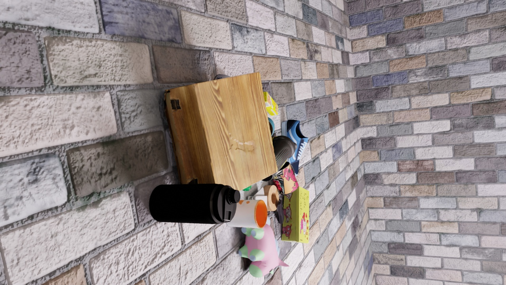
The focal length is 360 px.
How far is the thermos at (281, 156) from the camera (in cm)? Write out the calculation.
Edge pixels: (278, 135), (268, 180)
True size across the view ~ 16.9 cm
Size in the image = sqrt((278 - 268)**2 + (180 - 135)**2) = 46 px
Distance from the camera = focal length * true size / size in the image = 360 * 16.9 / 46 = 132.3 cm
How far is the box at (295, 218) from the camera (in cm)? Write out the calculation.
Edge pixels: (299, 187), (297, 242)
True size across the view ~ 22.6 cm
Size in the image = sqrt((299 - 297)**2 + (242 - 187)**2) = 55 px
Distance from the camera = focal length * true size / size in the image = 360 * 22.6 / 55 = 147.9 cm
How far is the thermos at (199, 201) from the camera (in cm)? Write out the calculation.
Edge pixels: (148, 201), (239, 201)
True size across the view ~ 19.7 cm
Size in the image = 239 - 148 = 91 px
Distance from the camera = focal length * true size / size in the image = 360 * 19.7 / 91 = 77.9 cm
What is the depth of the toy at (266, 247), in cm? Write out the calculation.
Edge pixels: (241, 227), (263, 276)
True size across the view ~ 17.1 cm
Size in the image = sqrt((263 - 241)**2 + (276 - 227)**2) = 54 px
Distance from the camera = focal length * true size / size in the image = 360 * 17.1 / 54 = 114.0 cm
